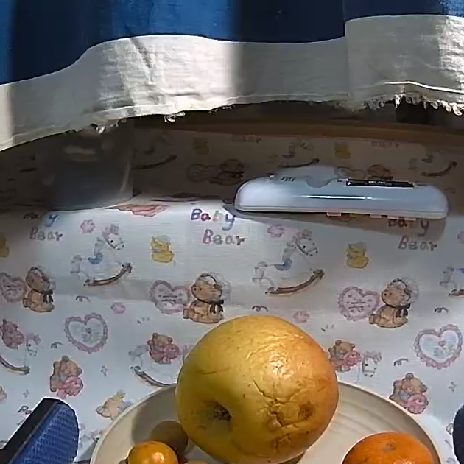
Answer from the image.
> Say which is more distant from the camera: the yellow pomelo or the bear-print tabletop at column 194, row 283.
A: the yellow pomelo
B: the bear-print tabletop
B
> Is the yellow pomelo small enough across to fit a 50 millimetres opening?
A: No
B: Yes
A
